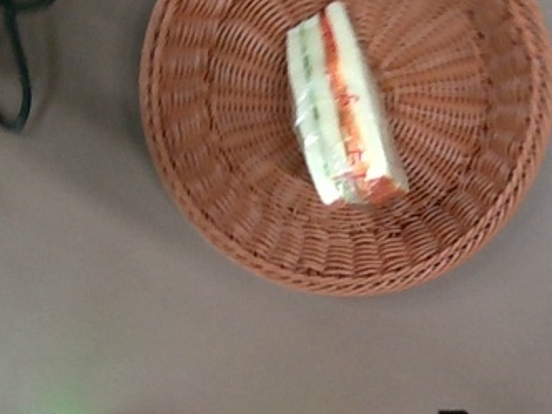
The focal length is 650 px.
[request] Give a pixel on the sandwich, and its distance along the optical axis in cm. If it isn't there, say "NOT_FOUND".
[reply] (x=343, y=103), 41.6 cm
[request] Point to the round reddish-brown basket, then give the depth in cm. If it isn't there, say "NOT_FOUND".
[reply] (x=213, y=192), 51.3 cm
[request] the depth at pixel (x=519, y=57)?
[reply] 43.1 cm
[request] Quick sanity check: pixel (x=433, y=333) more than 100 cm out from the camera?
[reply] no
